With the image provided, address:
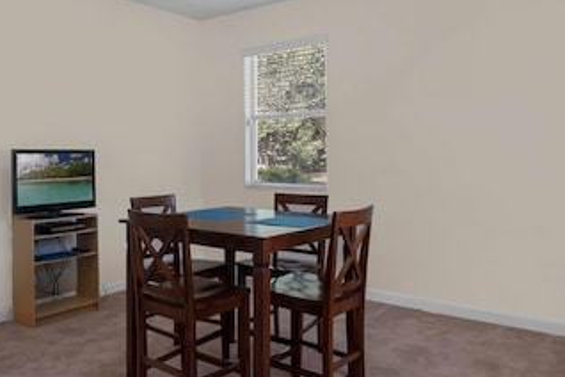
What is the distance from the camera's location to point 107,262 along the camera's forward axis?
4.67 metres

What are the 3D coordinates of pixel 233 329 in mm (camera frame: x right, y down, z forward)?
(-314, 840, 3262)

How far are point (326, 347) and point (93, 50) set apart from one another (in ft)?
10.8

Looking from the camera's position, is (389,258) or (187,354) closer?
(187,354)

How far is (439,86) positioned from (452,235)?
45.5 inches

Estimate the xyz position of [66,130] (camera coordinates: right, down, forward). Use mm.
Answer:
(-1834, -487, 4251)

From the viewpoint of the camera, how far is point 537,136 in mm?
4074

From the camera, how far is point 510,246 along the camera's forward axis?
13.8 ft

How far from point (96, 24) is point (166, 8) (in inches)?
34.9

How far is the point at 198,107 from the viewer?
5711 mm

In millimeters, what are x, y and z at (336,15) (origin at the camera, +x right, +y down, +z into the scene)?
(456, -1555, 4821)

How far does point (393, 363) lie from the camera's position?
3349mm

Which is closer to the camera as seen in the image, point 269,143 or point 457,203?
point 457,203

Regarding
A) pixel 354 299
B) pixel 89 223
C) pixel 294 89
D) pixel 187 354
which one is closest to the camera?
pixel 187 354

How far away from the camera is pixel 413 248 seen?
4601 mm

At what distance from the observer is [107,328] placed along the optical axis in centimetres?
371

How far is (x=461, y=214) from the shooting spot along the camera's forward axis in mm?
4385

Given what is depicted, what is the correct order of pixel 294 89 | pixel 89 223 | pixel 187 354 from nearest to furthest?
pixel 187 354 < pixel 89 223 < pixel 294 89

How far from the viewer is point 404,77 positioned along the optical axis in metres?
4.54

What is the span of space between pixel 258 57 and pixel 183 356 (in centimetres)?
371

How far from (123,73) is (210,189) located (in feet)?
5.27

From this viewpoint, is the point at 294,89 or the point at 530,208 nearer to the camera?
the point at 530,208

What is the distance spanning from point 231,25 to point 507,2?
2568 millimetres
